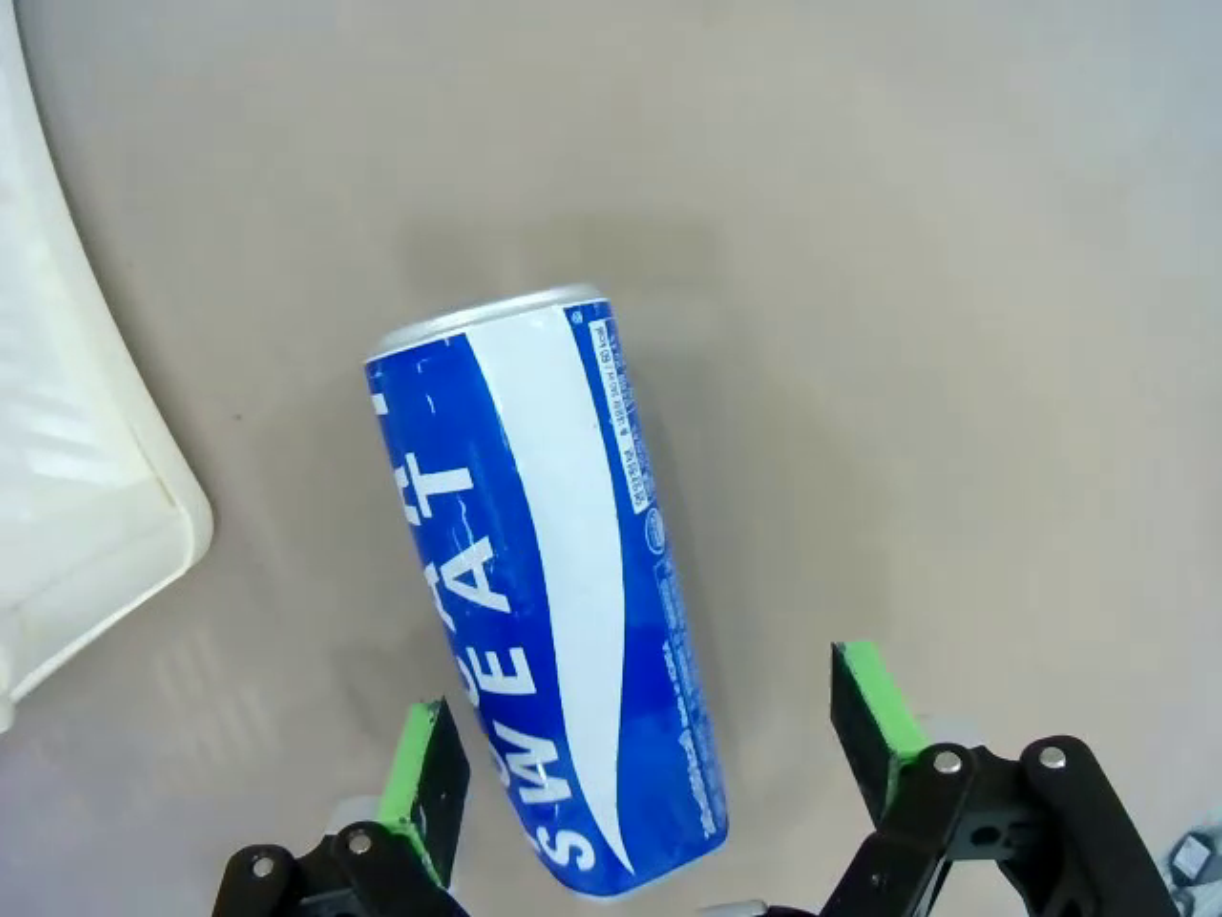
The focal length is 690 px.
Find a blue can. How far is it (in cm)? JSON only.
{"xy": [503, 400], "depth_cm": 11.8}
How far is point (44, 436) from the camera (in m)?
0.12
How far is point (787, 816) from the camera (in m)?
0.20
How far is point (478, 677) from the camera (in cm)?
13.3
